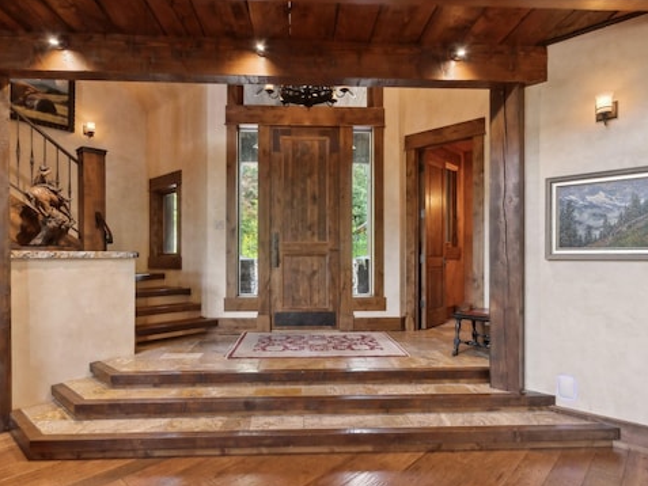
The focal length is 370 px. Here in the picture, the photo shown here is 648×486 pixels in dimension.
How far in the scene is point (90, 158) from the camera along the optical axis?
406 cm

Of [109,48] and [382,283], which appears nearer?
[109,48]

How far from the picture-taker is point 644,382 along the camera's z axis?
99.0 inches

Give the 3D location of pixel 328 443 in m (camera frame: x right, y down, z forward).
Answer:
(0.02, 1.29, 2.40)

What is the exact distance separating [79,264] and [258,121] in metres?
2.61

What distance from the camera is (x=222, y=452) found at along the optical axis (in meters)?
2.35

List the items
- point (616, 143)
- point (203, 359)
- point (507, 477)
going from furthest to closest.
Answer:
point (203, 359)
point (616, 143)
point (507, 477)

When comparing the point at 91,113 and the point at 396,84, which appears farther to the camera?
the point at 91,113

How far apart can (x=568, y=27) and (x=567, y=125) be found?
26.1 inches

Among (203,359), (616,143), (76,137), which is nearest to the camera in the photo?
(616,143)

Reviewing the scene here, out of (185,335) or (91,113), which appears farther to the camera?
(91,113)

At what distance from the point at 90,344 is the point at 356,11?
3.32 m

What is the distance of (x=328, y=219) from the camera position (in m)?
4.69

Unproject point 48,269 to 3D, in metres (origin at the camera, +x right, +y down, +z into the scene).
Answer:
(-2.21, 0.21, 2.93)

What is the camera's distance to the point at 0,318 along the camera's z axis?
2.61m

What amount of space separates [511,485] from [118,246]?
550cm

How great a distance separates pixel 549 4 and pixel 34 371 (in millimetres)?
4347

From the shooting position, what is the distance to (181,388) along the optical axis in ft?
9.28

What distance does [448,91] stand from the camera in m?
4.40

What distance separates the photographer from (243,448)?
7.74ft

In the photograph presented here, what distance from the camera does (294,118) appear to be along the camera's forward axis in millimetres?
4630

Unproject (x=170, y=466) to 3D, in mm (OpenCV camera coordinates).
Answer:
(-935, 1356, 2221)

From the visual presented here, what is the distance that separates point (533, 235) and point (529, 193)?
33 cm
